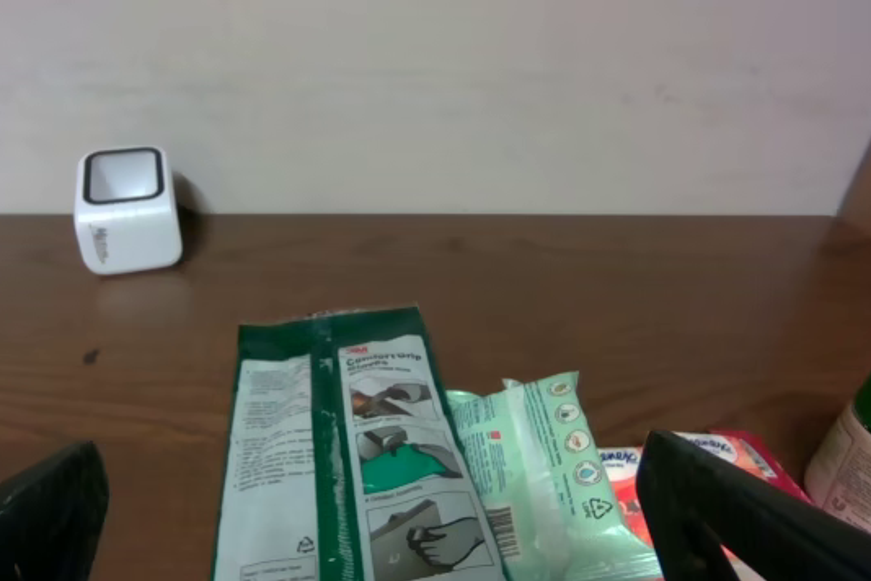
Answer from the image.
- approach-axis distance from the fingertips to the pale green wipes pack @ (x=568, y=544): 8.9 centimeters
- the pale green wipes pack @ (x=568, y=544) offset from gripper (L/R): right: 8.8 centimeters
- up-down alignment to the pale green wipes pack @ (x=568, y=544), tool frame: down: 12.1 centimeters
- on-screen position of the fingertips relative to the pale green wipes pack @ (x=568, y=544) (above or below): above
